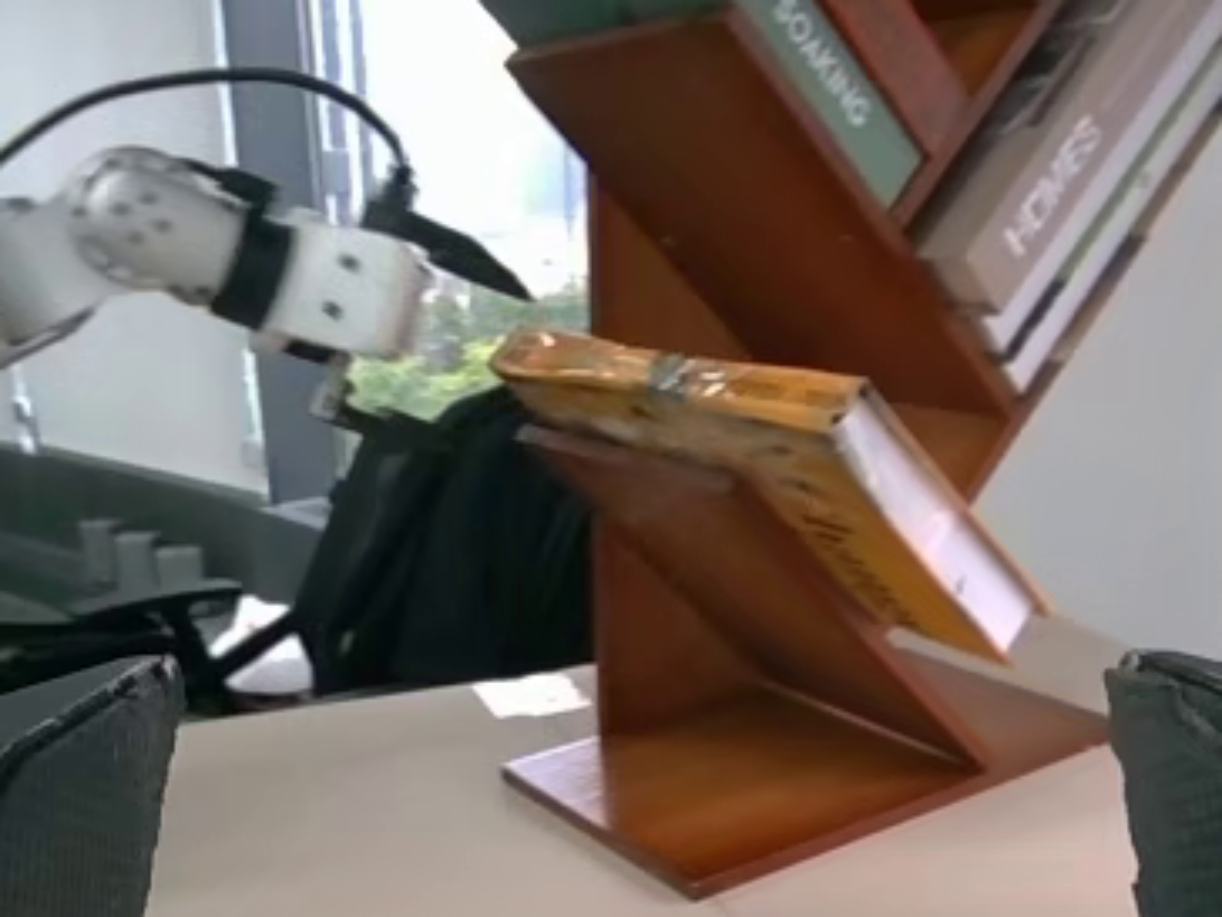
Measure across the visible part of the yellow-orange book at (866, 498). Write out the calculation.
Real size ≈ 18.4 cm
Edge pixels: (603, 340), (1046, 607)
Apparent size = √((1046 − 603)² + (607 − 340)²) = 517 px
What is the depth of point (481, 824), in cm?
63.3
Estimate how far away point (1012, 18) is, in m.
0.575
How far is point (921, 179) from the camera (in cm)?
54.3
